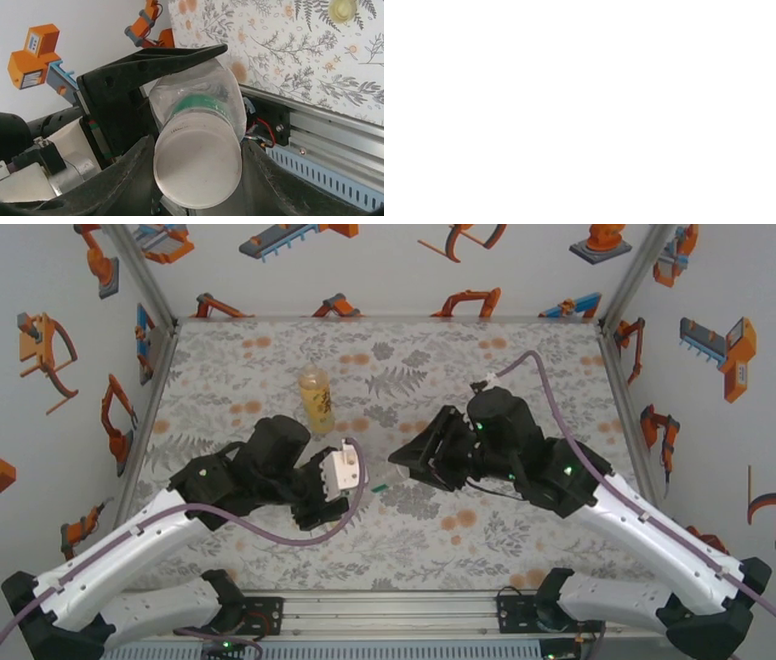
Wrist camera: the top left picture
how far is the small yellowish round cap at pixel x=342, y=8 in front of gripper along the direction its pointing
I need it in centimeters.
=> 25.2 centimeters
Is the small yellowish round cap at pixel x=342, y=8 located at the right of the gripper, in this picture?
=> yes
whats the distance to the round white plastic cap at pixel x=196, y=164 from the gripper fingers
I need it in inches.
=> 0.6 inches
